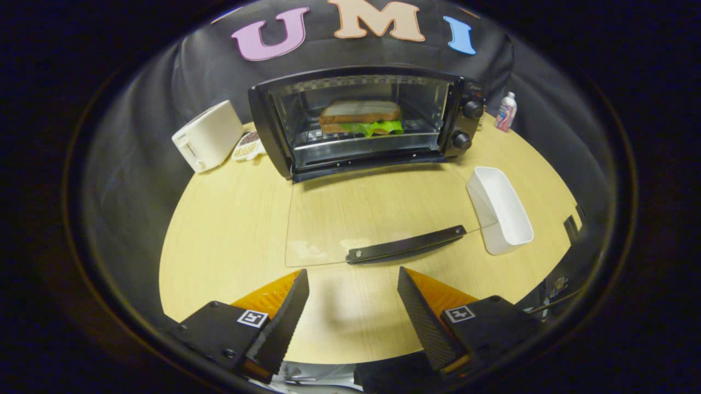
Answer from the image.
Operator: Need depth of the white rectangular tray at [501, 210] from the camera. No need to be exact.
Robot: Looks like 217 mm.
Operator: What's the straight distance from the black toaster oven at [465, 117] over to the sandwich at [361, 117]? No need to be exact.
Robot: Around 171 mm.
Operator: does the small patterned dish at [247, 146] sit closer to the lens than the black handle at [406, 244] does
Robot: Nope.
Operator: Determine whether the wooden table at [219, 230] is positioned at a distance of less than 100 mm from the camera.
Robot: Nope.
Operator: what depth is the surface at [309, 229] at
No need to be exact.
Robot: 237 mm, roughly.
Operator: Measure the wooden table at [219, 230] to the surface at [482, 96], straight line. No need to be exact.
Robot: approx 510 mm
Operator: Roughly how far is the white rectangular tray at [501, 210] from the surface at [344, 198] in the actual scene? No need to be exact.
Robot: Close to 257 mm.
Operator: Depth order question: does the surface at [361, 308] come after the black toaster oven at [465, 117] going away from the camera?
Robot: Nope.
